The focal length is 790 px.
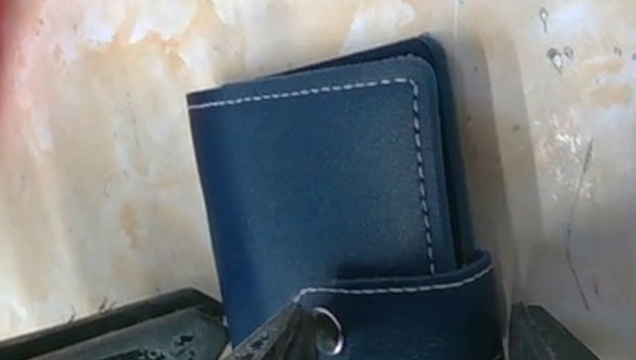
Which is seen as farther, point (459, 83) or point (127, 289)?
point (127, 289)

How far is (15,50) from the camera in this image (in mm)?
287

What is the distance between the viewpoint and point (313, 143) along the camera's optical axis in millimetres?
162

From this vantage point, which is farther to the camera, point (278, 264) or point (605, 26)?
point (278, 264)

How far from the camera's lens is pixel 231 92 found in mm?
178

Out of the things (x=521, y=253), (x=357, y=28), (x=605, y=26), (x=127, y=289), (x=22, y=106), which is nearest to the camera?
(x=605, y=26)

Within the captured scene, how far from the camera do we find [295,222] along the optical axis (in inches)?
6.66

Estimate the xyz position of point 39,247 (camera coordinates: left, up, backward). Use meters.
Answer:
(0.100, -0.025, -0.306)

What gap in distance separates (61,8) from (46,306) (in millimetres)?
116

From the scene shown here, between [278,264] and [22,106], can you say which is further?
[22,106]

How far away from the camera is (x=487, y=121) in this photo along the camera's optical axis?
0.146 m

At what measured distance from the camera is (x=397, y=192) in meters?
0.147

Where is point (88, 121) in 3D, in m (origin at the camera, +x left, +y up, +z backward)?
(0.070, 0.018, -0.260)

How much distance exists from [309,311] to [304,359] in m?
0.015

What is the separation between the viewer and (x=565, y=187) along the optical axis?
5.36 inches

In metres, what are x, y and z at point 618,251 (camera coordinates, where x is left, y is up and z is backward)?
(-0.052, -0.012, -0.130)

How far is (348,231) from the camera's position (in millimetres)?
158

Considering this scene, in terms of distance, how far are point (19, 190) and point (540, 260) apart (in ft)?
0.734

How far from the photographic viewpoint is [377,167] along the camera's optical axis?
150 mm

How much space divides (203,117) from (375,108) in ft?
0.173

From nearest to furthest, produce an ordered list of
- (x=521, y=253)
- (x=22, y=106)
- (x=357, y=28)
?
(x=521, y=253) → (x=357, y=28) → (x=22, y=106)

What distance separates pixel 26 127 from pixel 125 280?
7.1 centimetres

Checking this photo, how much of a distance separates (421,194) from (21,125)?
196 mm
